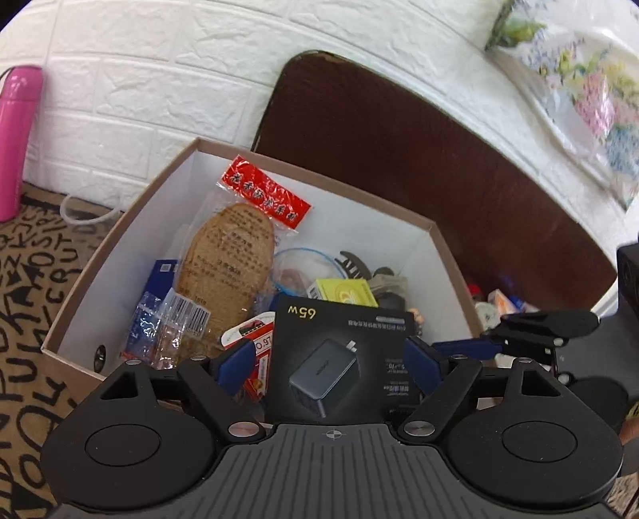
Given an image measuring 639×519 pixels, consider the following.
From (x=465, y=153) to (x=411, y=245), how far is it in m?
0.14

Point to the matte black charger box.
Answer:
(340, 363)

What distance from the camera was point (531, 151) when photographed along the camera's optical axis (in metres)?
0.33

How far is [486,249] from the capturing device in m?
0.42

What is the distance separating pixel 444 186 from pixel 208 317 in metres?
0.30

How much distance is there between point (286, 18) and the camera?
0.21 m

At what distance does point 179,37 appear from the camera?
200mm

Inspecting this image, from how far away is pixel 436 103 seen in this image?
11.16 inches

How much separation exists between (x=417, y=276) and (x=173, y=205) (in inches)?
11.20

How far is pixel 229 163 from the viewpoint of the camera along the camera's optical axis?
0.29 meters

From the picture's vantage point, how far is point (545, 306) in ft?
1.77

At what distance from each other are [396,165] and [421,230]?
3.48 inches

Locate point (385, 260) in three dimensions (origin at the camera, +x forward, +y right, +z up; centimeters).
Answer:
(38.3, 7.0, 1.4)

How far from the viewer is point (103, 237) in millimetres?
272

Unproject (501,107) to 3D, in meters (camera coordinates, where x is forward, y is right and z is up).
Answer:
(0.285, 0.210, 0.201)

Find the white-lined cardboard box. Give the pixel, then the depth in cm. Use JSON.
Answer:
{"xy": [447, 256], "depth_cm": 31.8}

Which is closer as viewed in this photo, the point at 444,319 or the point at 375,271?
the point at 444,319

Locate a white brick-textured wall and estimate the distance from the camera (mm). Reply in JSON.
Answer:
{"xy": [160, 80], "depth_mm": 230}

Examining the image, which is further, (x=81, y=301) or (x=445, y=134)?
(x=445, y=134)

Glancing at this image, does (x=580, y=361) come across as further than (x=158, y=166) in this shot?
No
